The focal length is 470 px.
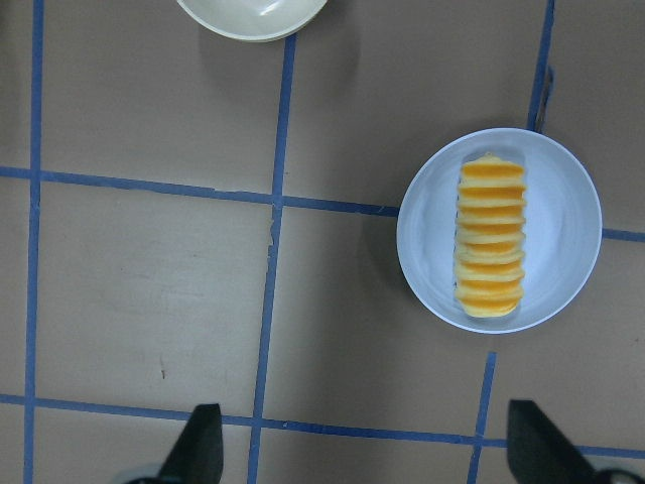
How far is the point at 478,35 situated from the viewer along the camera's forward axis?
0.45 meters

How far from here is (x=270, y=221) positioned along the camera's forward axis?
47.2 centimetres

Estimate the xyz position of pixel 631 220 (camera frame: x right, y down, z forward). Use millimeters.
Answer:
(316, -22, 482)

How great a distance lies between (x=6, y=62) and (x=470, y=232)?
47.3 cm

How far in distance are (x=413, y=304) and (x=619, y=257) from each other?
0.724ft

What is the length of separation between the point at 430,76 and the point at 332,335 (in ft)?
0.92

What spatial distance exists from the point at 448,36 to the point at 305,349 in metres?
0.34

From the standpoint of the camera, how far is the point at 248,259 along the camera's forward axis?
47.6 centimetres

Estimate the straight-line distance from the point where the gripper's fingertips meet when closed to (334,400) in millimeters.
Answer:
358

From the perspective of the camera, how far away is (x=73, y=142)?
457 millimetres

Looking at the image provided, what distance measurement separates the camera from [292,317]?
19.13 inches

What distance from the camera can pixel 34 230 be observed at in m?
0.47

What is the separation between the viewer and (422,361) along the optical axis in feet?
1.63

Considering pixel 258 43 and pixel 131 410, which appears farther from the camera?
pixel 131 410

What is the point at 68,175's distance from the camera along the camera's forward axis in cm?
46.1

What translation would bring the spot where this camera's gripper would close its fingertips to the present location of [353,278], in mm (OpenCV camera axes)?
(15, -20, 322)

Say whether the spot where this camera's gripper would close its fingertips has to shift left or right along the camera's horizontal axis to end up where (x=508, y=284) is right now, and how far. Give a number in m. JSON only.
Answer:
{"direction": "right", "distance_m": 0.161}

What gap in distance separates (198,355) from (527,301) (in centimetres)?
34.6

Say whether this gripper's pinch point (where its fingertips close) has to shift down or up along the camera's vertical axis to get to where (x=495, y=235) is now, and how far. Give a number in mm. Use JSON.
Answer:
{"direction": "up", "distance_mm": 64}

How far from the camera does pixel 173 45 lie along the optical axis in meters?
0.45

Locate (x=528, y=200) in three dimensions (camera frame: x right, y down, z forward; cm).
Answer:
(20.5, -4.2, 47.4)

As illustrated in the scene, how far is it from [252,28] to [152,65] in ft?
0.34

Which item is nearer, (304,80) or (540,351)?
(304,80)

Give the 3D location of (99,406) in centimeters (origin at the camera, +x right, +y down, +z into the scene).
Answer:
(-24.2, 17.7, 49.5)
